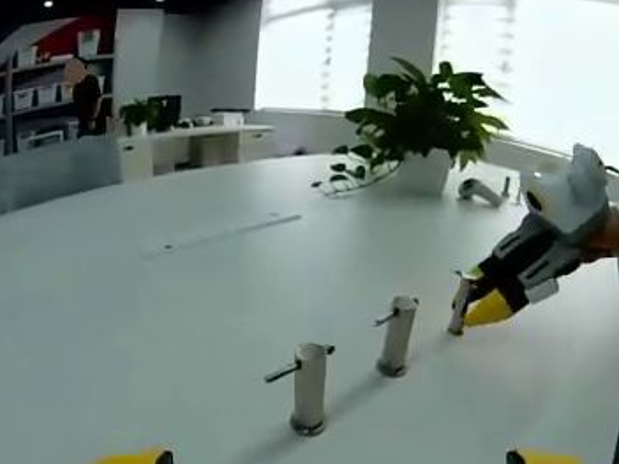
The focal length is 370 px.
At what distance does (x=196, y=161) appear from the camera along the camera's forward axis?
3682 millimetres

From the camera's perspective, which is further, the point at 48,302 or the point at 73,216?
the point at 73,216

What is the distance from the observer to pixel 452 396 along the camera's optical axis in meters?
0.259

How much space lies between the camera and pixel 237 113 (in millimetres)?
3679

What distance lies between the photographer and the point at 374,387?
27.2 centimetres

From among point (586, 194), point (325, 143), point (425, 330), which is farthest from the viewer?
point (325, 143)

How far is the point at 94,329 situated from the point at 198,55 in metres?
5.417

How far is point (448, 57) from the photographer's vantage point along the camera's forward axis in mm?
2416

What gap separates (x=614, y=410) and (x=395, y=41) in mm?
2994

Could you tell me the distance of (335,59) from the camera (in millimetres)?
3264

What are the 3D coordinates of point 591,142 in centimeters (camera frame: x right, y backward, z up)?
(173.0, -181.6, 65.2)

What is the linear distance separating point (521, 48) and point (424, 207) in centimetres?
206.0

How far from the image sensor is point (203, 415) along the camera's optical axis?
0.773 ft

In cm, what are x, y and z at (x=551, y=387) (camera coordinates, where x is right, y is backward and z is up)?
(21.6, -26.2, -13.1)

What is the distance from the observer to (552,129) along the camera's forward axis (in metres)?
1.990

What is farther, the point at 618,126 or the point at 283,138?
the point at 283,138

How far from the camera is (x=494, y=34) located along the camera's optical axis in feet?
6.969

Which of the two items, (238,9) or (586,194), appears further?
(238,9)

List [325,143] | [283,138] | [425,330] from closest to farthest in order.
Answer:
[425,330] < [325,143] < [283,138]

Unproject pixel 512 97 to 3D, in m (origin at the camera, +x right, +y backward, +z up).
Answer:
(1.324, -2.147, 0.958)

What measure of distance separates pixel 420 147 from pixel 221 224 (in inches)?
19.59

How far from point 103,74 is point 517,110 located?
457.3 centimetres

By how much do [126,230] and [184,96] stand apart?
4935 millimetres
